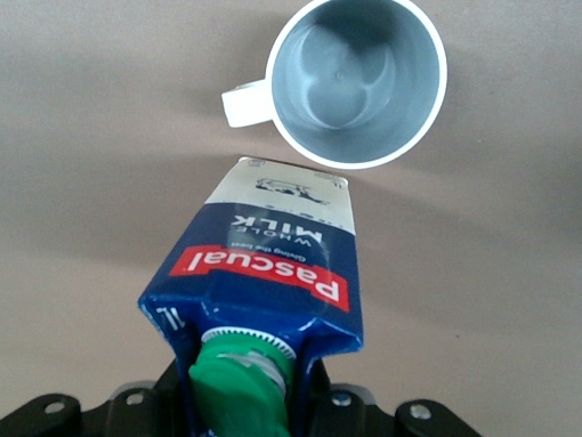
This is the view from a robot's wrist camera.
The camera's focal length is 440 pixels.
Along the viewing direction, how far away is the spot at pixel <462, 383>?
[A] 66.8 centimetres
[B] 37.4 centimetres
Answer: B
Which is farther from the spot the photo was taken from, the spot at pixel <436, 406> or the spot at pixel <373, 259>?
[A] the spot at pixel <436, 406>
[B] the spot at pixel <373, 259>
Answer: B
Distance of the spot at pixel <373, 259> relative to the spot at pixel <394, 338>?
[A] 7.3 centimetres
[B] 12.4 centimetres
Answer: A
Distance of the spot at pixel <435, 234> from the lens?
[A] 256.8 centimetres
[B] 129.3 centimetres
[C] 32.8 centimetres
[D] 65.2 centimetres
Answer: C
If you measured straight from the spot at pixel <435, 234> to the spot at pixel <526, 299> with a ruler, what would you get?
[A] 9.2 centimetres
[B] 6.6 centimetres
Answer: A
How far from the spot at pixel <462, 383> is the spot at pixel <461, 232>?
[A] 13.8 centimetres
[B] 6.7 centimetres
Answer: A
What is the depth value of the spot at pixel <526, 299>?
[A] 34.4 centimetres
[B] 19.8 centimetres
Answer: A
What's the range from the camera to the spot at pixel <394, 338>?
[A] 36.1 centimetres
[B] 75.4 centimetres
[C] 157.7 centimetres
Answer: A
